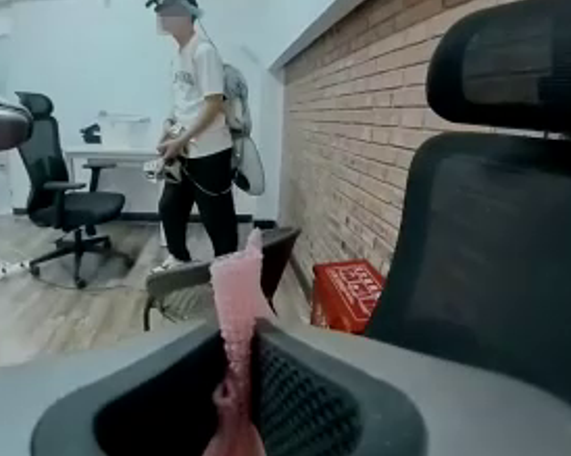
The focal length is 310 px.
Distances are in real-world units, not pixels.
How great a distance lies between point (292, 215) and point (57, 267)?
5.797 feet

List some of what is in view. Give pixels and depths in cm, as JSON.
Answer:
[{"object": "pink cloth", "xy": [236, 427], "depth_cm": 10.9}, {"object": "person", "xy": [188, 138], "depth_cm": 156.6}]

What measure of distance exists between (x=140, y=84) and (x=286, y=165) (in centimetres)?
154.9

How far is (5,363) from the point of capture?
42.19 inches

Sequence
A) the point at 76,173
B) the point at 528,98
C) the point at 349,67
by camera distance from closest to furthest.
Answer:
1. the point at 528,98
2. the point at 349,67
3. the point at 76,173

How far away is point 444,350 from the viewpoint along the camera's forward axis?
18.55 inches

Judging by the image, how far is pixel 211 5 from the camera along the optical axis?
231.9cm

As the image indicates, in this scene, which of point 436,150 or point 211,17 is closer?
point 436,150

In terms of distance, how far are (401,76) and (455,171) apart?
0.525 meters

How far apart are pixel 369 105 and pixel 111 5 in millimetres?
2695

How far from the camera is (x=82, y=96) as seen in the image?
241.1 cm

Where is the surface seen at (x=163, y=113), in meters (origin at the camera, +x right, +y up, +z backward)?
(-1.113, 1.033, -2.604)

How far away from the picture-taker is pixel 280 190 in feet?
9.417

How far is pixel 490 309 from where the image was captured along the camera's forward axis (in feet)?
1.392

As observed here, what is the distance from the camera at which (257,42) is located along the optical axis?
8.236 ft

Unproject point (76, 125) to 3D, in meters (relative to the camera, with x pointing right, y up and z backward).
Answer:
(-2.009, 0.921, -2.499)

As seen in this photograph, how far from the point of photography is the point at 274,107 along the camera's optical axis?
2692mm

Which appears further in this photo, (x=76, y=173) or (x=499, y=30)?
(x=76, y=173)
